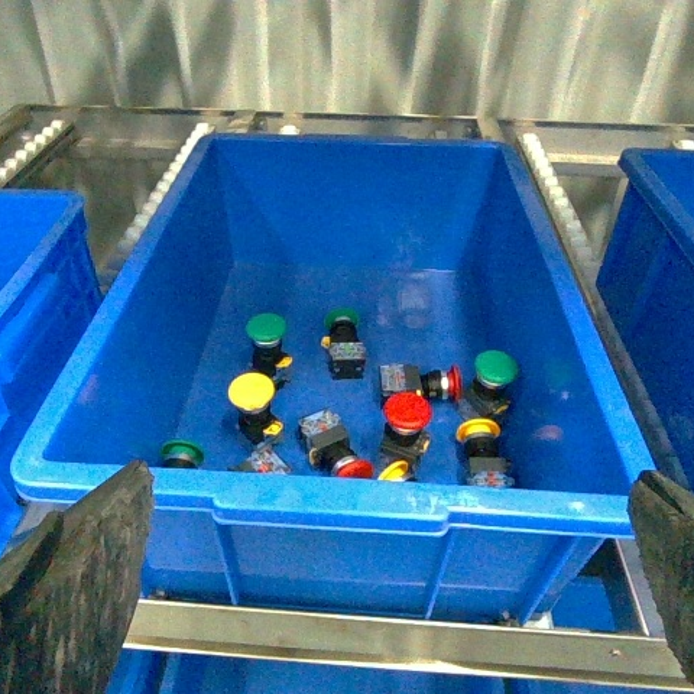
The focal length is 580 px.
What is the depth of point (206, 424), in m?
0.549
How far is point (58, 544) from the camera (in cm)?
8.1
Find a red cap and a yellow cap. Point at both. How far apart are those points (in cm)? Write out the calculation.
Red cap: at (407, 411), depth ≈ 49.4 cm
Yellow cap: at (252, 391), depth ≈ 52.0 cm
Difference across the image ≈ 13.7 cm
Depth difference = 52.0 - 49.4 = 2.6 cm
Straight-line distance = sqrt(difference across the image^2 + depth difference^2) = sqrt(13.7^2 + 2.6^2) = 13.9 cm
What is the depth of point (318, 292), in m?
0.731
